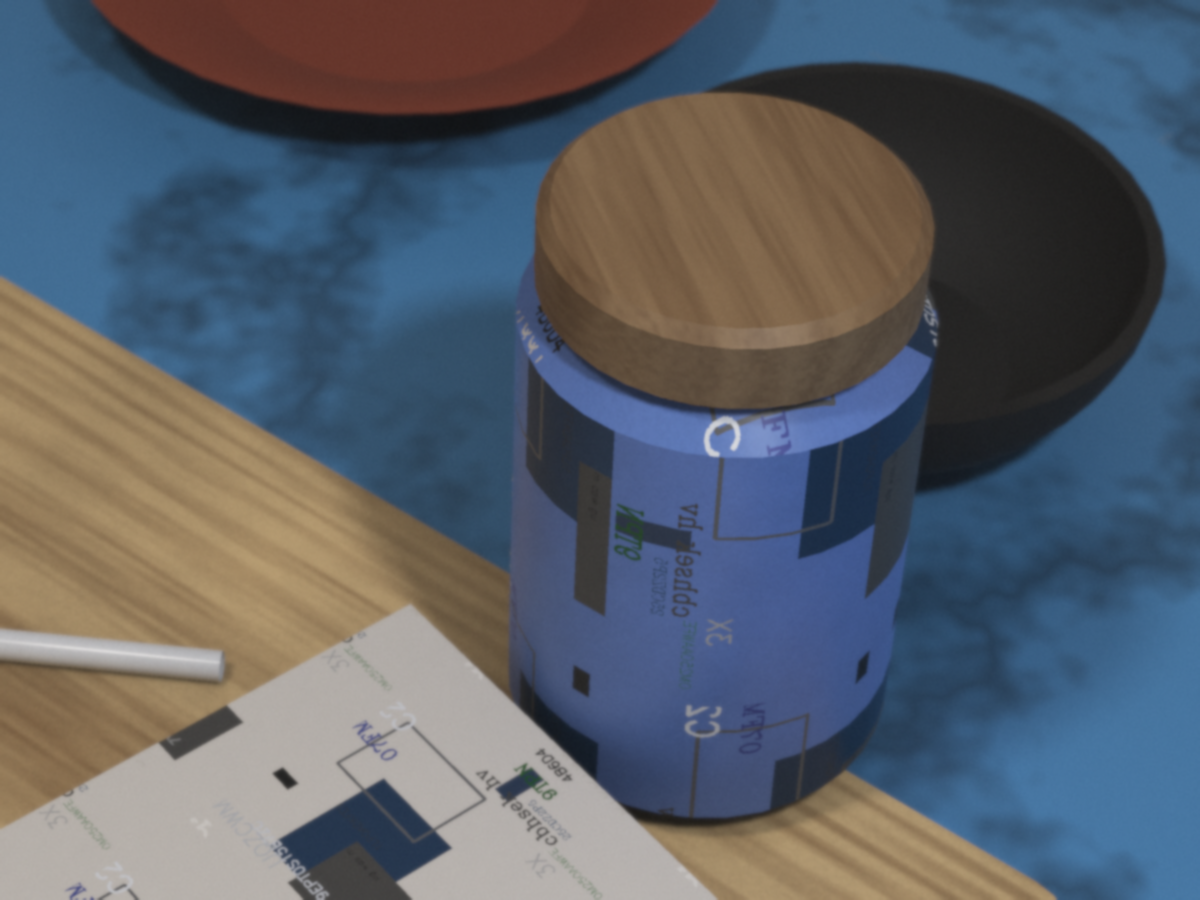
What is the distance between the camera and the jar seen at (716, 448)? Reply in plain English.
Looks like 432 mm.

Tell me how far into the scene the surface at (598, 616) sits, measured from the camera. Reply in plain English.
It's about 462 mm away.

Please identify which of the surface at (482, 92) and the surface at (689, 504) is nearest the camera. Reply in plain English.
Looks like the surface at (689, 504).

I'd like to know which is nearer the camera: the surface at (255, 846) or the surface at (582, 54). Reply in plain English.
Looks like the surface at (255, 846).

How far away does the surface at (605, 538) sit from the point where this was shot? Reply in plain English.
The camera is 450 mm from the surface at (605, 538).

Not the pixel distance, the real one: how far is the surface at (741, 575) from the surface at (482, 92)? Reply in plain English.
About 183 mm, straight-line.

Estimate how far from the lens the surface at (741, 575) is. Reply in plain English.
Roughly 448 mm.

